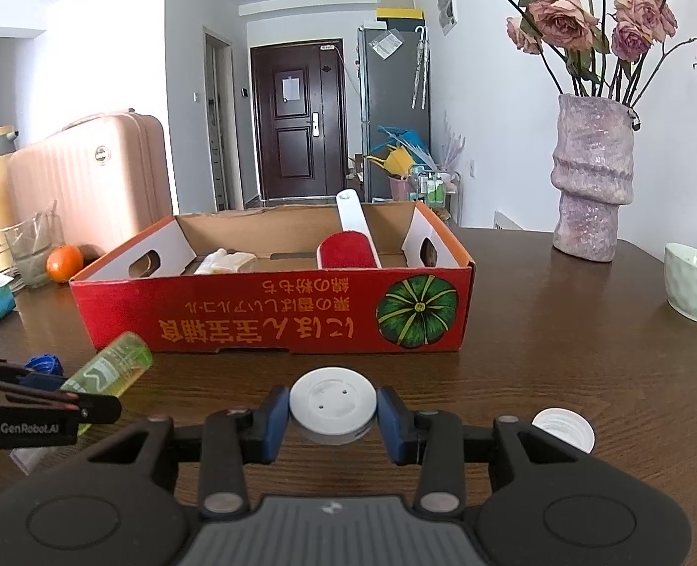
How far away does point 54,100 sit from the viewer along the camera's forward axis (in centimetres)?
216.9

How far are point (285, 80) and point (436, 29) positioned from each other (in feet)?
8.454

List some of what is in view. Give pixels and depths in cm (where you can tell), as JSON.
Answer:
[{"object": "red cardboard box", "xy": [278, 317], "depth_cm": 25.9}, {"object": "white cap", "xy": [562, 427]}, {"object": "dark wooden table", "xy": [554, 347], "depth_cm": 27.3}, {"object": "vase", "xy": [591, 178], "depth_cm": 41.4}, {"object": "bowl", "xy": [696, 279]}]

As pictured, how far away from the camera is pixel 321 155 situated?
4535 millimetres

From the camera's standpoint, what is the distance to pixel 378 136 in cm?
280.5

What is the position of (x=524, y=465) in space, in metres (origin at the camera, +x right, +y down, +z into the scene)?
(0.037, 0.037, 0.064)

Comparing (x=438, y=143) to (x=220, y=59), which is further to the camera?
(x=220, y=59)

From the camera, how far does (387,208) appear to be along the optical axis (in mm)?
451

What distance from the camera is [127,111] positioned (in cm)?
48.5

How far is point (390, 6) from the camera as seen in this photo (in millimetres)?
2885

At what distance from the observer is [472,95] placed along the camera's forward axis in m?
1.636

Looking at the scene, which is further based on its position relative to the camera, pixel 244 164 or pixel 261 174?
pixel 261 174

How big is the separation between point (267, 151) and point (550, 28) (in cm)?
466.0

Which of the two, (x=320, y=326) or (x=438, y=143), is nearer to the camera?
(x=320, y=326)

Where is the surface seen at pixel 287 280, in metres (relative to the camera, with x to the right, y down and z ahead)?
(-0.041, -0.002, 0.246)

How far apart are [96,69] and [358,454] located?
337.7 cm

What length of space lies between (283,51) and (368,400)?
4.928 m

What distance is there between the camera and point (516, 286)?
0.386m
